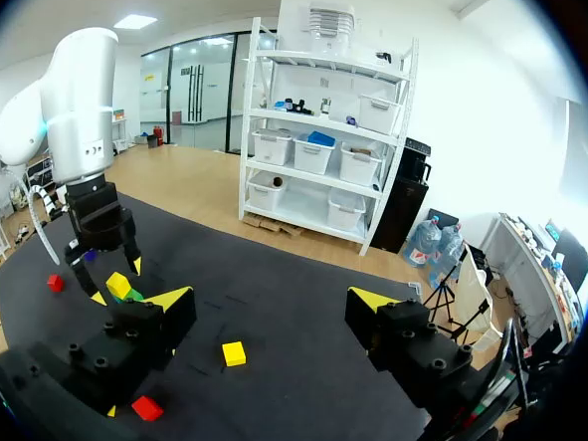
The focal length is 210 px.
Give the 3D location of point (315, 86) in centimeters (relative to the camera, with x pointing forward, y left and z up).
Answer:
(157.4, -21.5, 117.9)

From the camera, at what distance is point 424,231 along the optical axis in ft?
5.107

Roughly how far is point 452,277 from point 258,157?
1845mm

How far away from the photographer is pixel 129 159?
276.2 centimetres

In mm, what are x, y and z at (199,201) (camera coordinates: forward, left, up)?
(2037, 984, 197)

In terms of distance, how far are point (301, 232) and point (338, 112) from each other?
1.112m

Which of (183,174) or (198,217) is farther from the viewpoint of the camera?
(183,174)

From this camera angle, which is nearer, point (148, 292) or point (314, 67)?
point (148, 292)

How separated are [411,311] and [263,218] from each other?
1.831m

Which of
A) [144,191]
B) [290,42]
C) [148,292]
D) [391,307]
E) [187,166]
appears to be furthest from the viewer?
[187,166]

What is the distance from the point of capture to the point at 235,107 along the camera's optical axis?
120.08 inches

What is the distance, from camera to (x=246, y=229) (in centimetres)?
179.0

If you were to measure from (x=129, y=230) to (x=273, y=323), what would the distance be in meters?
0.284

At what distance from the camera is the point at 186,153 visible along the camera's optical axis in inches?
126.94

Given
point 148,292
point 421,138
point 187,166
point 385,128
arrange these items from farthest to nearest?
point 187,166
point 421,138
point 385,128
point 148,292

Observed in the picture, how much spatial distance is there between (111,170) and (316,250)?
3.316 metres

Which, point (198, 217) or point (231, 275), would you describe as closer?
point (231, 275)

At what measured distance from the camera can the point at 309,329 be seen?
352mm

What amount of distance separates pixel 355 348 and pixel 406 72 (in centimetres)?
196.0

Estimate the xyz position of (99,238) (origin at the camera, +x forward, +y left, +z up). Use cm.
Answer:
(16.9, 22.9, -2.3)

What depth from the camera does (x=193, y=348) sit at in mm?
271

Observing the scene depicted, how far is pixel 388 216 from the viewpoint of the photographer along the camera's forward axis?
166.1 centimetres

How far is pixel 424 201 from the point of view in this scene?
1869mm
